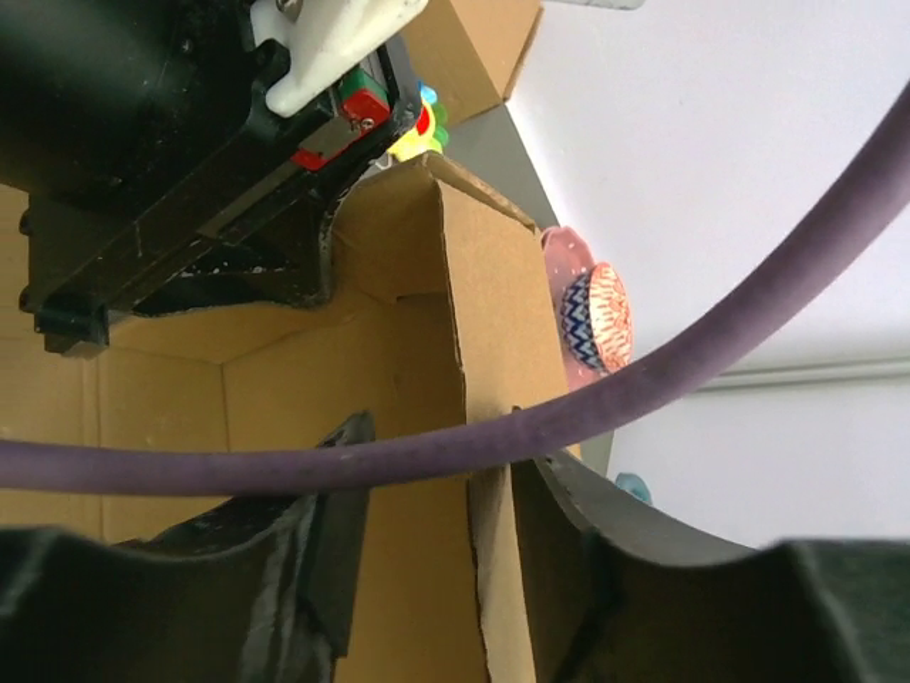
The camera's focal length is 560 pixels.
**Question:** Would the hand remain short of the matt brown cardboard paper box at (250,366) following a 6 cm forward move along its axis? (Y/N)
**Answer:** Y

**Question:** How far apart sideways are the gripper tips and the matt brown cardboard paper box at (250,366), and in what direction?
**Answer:** Centering the tool tip on the matt brown cardboard paper box at (250,366) calls for a sideways translation of 9.6 cm to the left.

